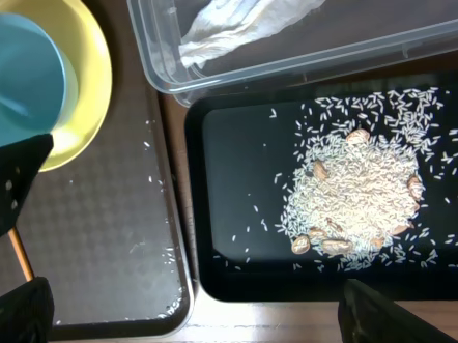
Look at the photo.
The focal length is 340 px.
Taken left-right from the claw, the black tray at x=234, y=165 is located four centimetres right.
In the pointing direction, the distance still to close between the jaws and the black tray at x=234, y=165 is twenty-three centimetres.
